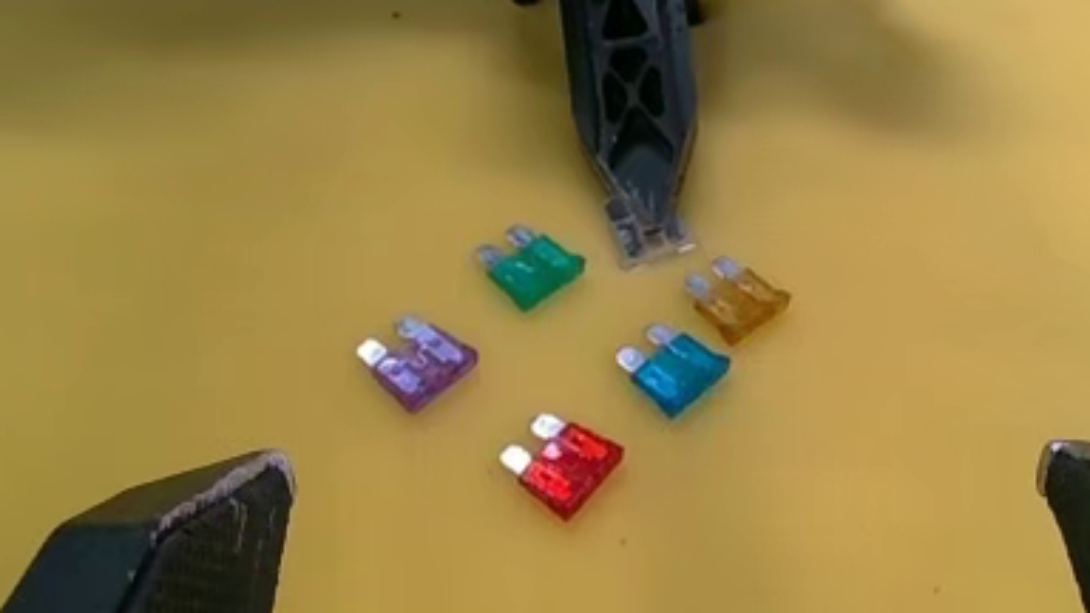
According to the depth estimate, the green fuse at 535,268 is twenty-four centimetres from the camera.
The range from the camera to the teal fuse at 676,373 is twenty-two centimetres.
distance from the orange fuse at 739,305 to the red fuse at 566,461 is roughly five centimetres
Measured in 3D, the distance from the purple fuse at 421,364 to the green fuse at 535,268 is four centimetres.
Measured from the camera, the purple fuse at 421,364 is twenty-two centimetres away.
